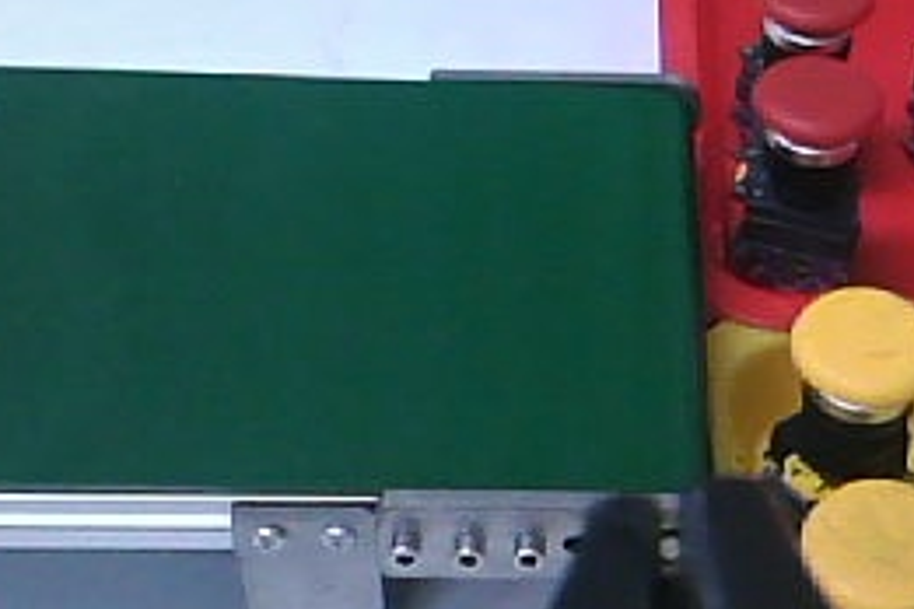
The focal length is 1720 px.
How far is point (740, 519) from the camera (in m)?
0.11
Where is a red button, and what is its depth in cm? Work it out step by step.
Pixel: (814, 103)
Endpoints: (770, 71), (866, 135)
Apparent size = sqrt((866 - 770)^2 + (135 - 71)^2) = 115 px
Physical size ≈ 3.5 cm
Distance = focal length * physical size / apparent size = 1720 * 3.5 / 115 = 52.3 cm
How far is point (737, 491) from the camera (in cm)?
11.1
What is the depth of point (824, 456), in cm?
44.3
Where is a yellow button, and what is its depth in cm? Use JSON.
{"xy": [863, 348], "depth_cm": 42.7}
